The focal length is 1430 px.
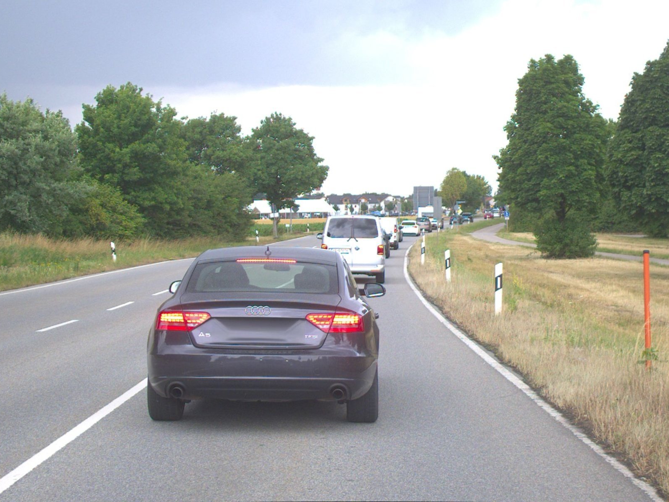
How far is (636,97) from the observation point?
2138 inches

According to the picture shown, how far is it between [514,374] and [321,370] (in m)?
5.97

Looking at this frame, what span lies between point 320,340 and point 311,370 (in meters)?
0.26

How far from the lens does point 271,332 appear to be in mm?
10267

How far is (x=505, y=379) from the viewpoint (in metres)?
15.2

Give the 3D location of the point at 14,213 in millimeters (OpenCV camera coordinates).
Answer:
(-13213, -1526, 59352)

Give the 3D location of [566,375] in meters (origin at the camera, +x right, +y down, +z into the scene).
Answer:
(2.34, 1.24, 14.40)

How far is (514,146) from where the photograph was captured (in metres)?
75.3

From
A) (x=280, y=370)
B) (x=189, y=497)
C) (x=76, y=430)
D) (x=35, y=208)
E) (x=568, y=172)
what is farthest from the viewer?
(x=568, y=172)

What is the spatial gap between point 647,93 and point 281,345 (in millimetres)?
45821

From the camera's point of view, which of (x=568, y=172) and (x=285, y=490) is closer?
(x=285, y=490)

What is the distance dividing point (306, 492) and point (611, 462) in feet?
7.87

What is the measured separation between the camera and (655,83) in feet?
175

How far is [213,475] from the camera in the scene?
9.01 meters

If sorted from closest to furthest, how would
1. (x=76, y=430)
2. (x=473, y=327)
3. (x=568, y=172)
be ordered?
(x=76, y=430) → (x=473, y=327) → (x=568, y=172)

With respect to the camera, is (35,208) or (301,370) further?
(35,208)

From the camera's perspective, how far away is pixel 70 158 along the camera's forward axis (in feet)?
197

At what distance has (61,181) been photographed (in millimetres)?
60383

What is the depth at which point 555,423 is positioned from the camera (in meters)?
11.8

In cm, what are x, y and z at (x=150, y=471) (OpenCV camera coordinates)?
(-118, 141, 923)

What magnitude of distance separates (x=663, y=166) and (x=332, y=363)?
44.1 metres

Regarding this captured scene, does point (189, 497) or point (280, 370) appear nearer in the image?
point (189, 497)

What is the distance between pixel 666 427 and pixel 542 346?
7.70 meters
